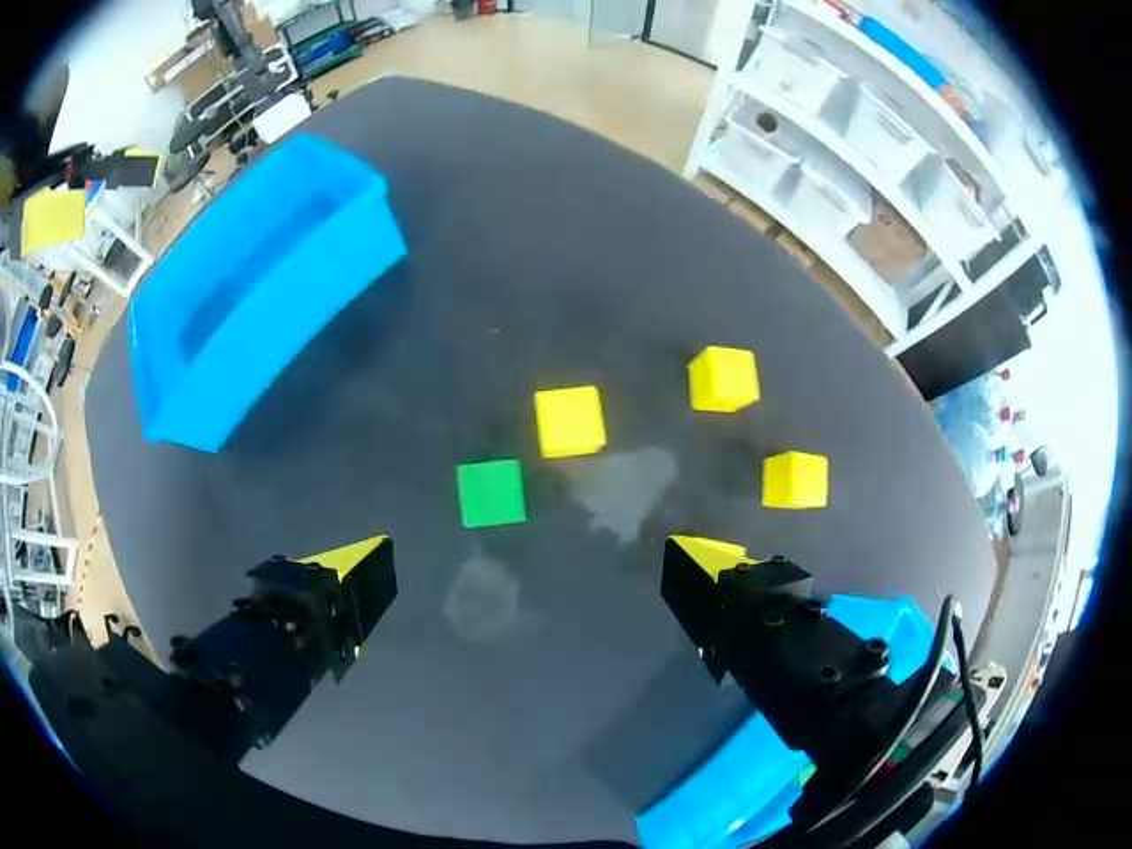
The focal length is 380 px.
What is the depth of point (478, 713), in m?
0.162
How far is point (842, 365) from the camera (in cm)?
21.9
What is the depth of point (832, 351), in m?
0.222
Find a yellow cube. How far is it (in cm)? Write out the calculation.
Pixel: (572, 425)
Edge pixels: (566, 388), (574, 455)
Size in pixels = sqrt((574 - 566)^2 + (455 - 388)^2) = 67 px
Physical size ≈ 3.3 cm
Depth = focal length * physical size / size in pixels = 380 * 3.3 / 67 = 18.7 cm
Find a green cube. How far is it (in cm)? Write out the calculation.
Pixel: (489, 487)
Edge pixels: (458, 497), (521, 490)
Size in pixels = sqrt((521 - 458)^2 + (497 - 490)^2) = 63 px
Physical size ≈ 3.0 cm
Depth = focal length * physical size / size in pixels = 380 * 3.0 / 63 = 18.1 cm
